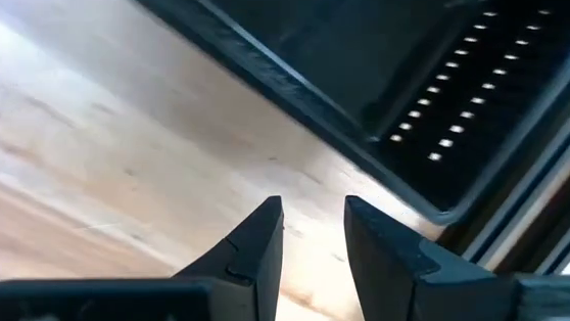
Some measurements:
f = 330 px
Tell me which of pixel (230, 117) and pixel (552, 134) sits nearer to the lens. Pixel (230, 117)
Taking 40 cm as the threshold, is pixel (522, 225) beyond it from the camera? No
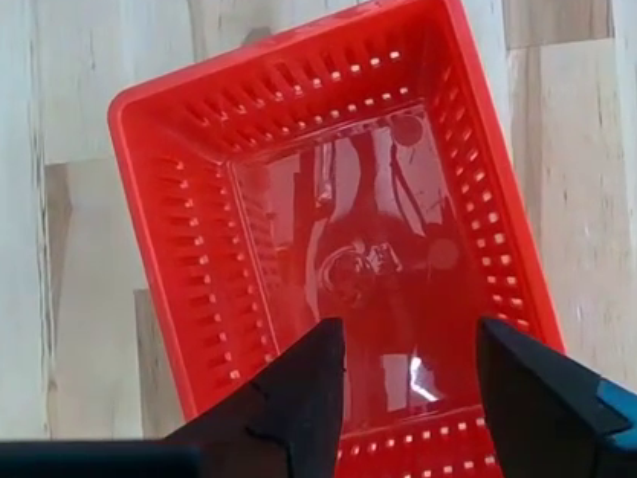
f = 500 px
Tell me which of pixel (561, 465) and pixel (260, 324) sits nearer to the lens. Pixel (561, 465)
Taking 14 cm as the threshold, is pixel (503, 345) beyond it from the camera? No
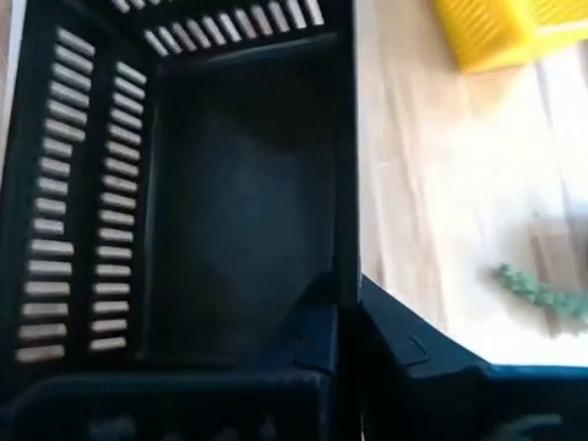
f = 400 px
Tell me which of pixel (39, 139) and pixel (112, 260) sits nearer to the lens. Pixel (39, 139)
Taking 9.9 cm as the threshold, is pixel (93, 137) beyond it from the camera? Yes
